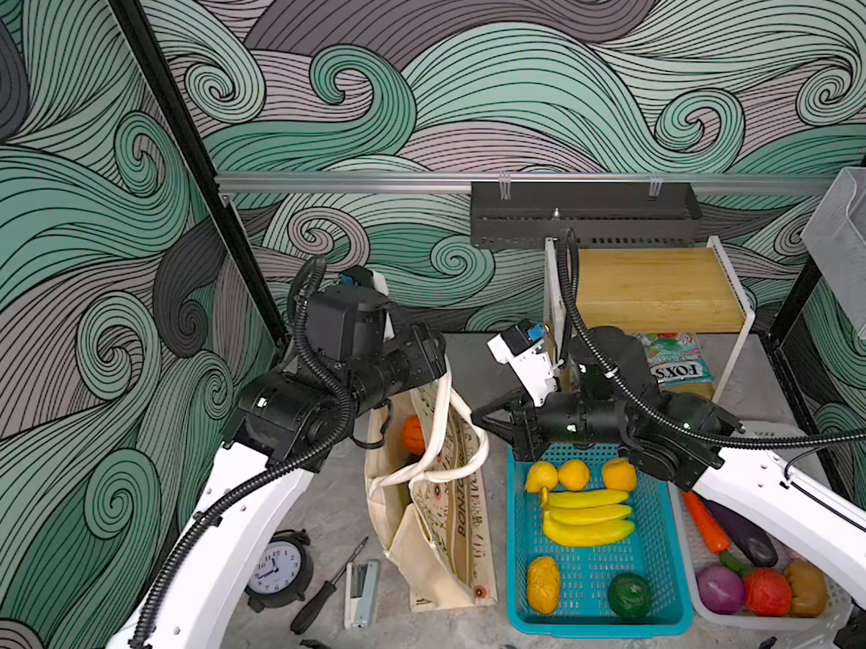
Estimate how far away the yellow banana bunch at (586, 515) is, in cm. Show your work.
Endpoints: (542, 515), (629, 515)
Actual size: about 15.1 cm
Apparent size = 629 - 542 = 87 px
Focal length: about 520 px
Depth = focal length * actual size / apparent size = 520 * 15.1 / 87 = 90.3 cm
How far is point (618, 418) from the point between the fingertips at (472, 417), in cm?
19.3
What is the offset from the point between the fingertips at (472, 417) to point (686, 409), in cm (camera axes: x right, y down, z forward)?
21.1, -1.9, -15.2
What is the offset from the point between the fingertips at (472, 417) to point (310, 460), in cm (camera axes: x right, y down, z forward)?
-11.0, 1.5, -24.0
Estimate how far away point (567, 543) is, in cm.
89.3
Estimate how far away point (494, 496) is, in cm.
96.6
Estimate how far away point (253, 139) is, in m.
0.920
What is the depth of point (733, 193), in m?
1.013
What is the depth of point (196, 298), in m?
0.957
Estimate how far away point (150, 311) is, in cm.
83.0
